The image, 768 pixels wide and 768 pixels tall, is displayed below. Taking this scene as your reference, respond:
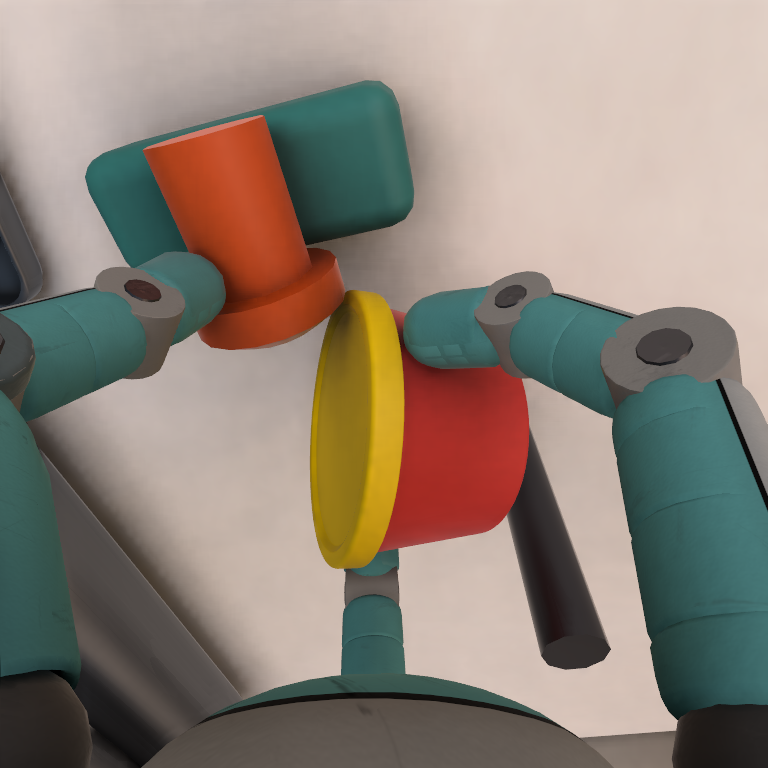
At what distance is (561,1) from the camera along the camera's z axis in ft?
0.563

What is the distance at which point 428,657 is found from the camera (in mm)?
418

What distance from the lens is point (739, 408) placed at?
75 millimetres

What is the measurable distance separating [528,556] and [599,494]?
0.482ft

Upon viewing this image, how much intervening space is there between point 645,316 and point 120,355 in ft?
0.352

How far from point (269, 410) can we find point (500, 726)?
0.833ft

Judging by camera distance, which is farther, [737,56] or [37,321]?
[737,56]

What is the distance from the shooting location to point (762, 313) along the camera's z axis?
23.6 centimetres

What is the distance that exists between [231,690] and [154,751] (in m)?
0.068

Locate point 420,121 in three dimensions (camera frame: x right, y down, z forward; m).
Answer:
(0.014, -0.103, 0.193)

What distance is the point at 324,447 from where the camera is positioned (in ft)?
0.633

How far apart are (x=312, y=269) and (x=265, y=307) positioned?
25 mm

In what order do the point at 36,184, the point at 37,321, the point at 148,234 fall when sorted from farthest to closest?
the point at 36,184 > the point at 148,234 > the point at 37,321

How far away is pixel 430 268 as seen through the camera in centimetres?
22.6

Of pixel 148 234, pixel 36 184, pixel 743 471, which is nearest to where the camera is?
pixel 743 471

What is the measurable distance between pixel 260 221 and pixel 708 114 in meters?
0.177

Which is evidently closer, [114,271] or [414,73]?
[114,271]

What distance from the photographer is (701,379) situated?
0.079 m

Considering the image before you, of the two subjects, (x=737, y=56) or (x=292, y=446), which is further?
(x=292, y=446)

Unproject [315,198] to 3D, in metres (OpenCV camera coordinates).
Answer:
(-0.023, -0.062, 0.164)

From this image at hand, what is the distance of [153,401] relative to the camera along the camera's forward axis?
0.891 ft

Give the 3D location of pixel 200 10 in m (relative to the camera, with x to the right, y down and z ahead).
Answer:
(-0.065, -0.132, 0.175)

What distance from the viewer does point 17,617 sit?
5.7 centimetres
